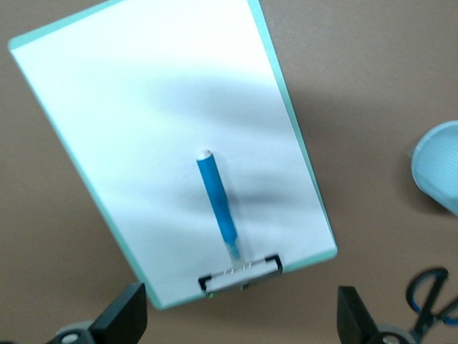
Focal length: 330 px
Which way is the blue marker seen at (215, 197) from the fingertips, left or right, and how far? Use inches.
1.5 inches left
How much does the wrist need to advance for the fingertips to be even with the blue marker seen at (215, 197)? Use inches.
6.5 inches
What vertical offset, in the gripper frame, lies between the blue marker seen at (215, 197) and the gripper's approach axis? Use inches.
0.7 inches up
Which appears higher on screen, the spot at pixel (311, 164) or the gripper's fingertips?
the spot at pixel (311, 164)
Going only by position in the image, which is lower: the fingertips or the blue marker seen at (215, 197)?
the fingertips
